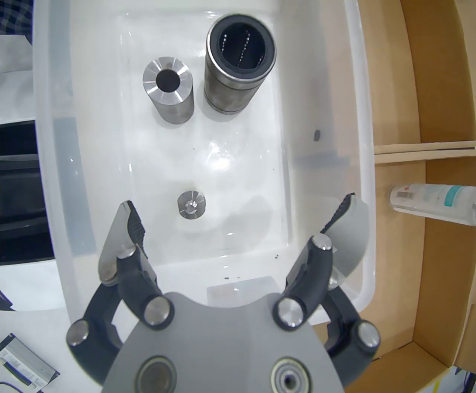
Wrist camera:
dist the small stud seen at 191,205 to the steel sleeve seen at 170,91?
93 millimetres

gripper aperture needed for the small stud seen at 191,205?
About 23 millimetres.

